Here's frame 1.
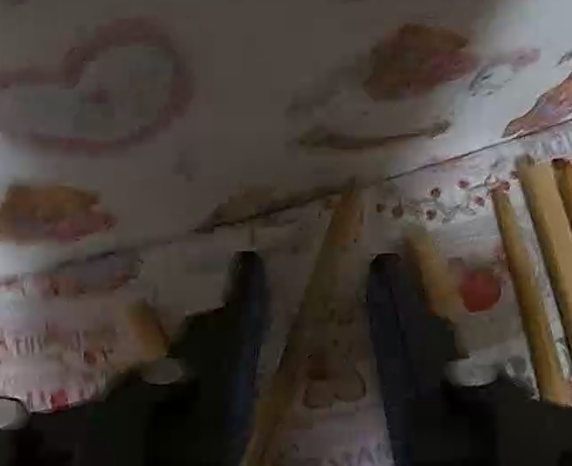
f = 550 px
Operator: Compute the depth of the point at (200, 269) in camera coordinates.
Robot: 13.8 cm
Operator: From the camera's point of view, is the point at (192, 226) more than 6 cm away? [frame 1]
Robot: Yes
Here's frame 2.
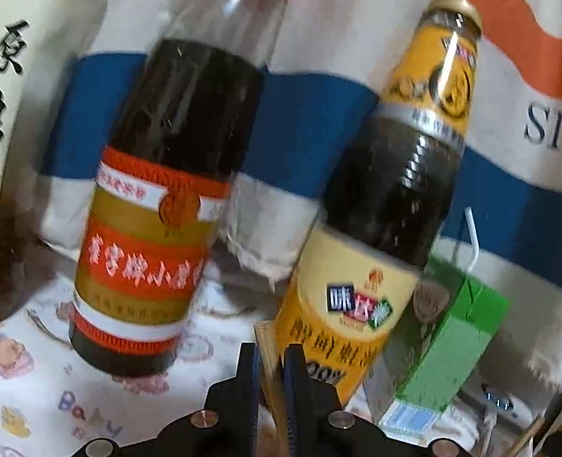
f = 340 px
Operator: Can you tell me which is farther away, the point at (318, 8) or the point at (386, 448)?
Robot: The point at (318, 8)
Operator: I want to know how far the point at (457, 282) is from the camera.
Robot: 17.4 cm
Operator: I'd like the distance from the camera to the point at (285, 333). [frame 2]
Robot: 16.3 cm
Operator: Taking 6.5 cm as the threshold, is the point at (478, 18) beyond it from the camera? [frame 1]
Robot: Yes
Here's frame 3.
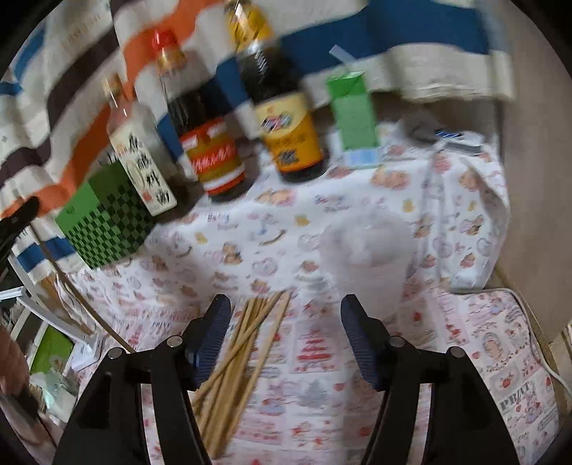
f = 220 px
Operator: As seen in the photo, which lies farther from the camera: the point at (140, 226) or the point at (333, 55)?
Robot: The point at (140, 226)
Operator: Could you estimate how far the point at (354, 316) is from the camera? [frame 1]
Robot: 13.2 cm
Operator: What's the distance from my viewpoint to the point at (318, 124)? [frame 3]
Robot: 29.3 cm
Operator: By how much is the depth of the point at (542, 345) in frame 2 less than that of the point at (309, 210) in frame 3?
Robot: 8.8 cm
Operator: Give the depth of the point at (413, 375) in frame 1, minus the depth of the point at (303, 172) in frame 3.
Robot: -15.6 cm
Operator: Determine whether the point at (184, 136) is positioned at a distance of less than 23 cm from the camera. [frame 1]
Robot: Yes
